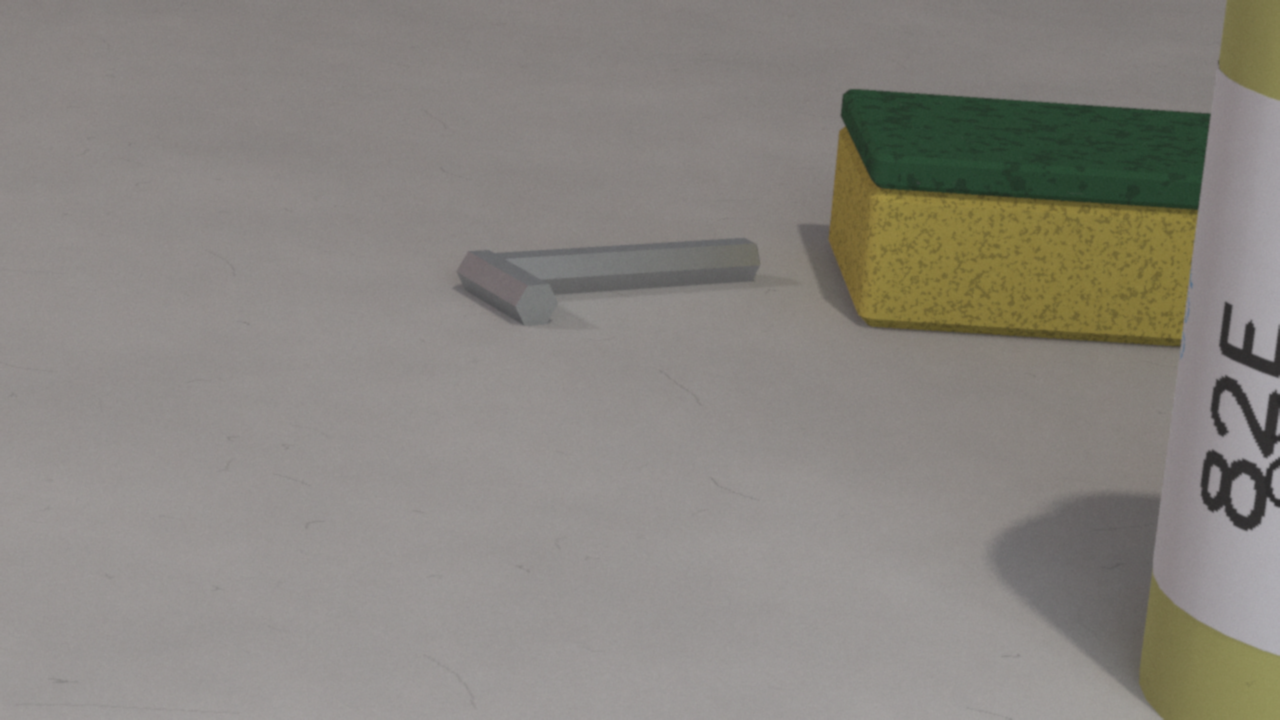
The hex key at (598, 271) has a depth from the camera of 57.8 cm.
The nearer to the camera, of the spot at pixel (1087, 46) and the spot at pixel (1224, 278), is the spot at pixel (1224, 278).
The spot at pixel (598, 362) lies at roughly 53.8 cm from the camera.
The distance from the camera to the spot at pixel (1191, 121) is 61.2 cm.
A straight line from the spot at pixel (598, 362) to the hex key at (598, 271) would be 4.2 cm long.
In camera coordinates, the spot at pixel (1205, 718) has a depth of 39.9 cm.
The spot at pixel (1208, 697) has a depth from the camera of 39.8 cm.
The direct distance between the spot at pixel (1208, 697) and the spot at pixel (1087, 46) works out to 47.3 cm.
